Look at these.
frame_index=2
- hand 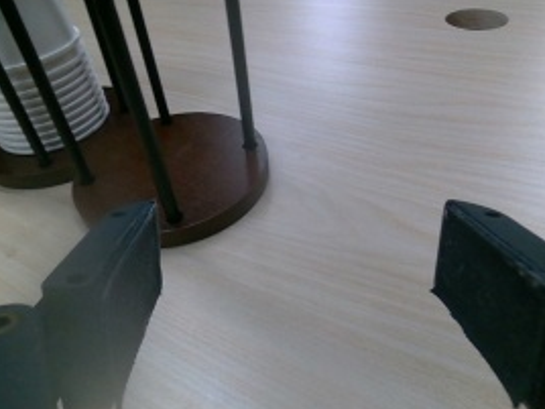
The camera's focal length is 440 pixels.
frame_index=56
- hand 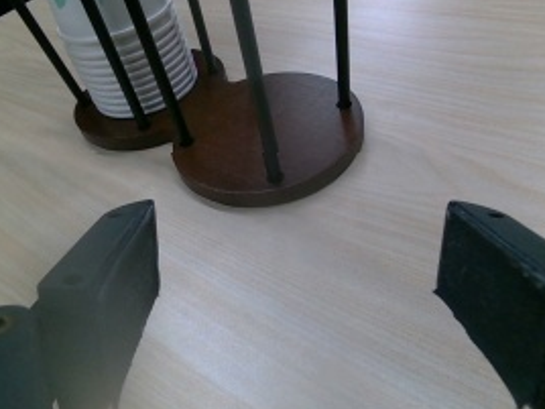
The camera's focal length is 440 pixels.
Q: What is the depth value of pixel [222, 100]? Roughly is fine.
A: approximately 11 inches
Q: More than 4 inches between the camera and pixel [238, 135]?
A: yes
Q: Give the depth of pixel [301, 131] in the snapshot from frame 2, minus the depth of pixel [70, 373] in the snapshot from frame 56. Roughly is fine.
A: 8 inches
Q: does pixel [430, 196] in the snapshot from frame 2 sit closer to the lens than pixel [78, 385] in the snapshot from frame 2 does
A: no
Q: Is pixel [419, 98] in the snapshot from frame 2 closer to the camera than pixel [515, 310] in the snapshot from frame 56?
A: no
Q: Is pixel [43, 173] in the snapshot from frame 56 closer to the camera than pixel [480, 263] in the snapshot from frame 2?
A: no
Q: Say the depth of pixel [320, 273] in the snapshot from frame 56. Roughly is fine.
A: approximately 7 inches
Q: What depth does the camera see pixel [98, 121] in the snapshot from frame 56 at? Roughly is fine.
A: approximately 11 inches
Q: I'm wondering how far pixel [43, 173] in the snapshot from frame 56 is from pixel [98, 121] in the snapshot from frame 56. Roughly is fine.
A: approximately 2 inches
